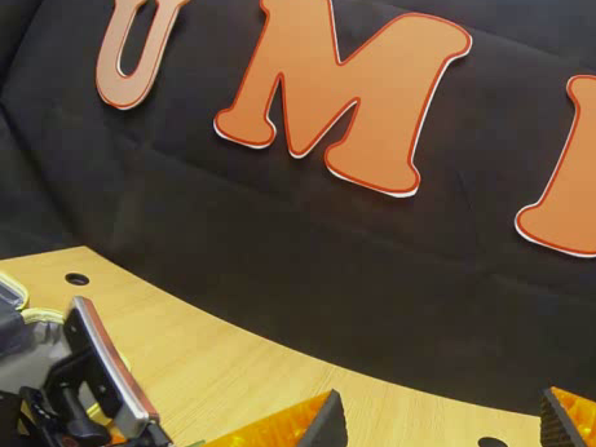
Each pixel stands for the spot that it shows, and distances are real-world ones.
Pixel (460, 271) and pixel (318, 16) are 53.5cm apart.
The real-world distance between pixel (468, 154) and pixel (298, 349) is approximately 51.3cm.
Comparing how far pixel (175, 415) and pixel (318, 16) are from the camera, the farther is pixel (318, 16).
From the lens, pixel (460, 271) is about 61.4cm away.
Pixel (396, 394) has a depth from the camera of 68.6cm.
Pixel (396, 394) and pixel (175, 415) sit about 39.8cm from each other.
For pixel (298, 349) versus pixel (468, 154), the deeper object is pixel (298, 349).
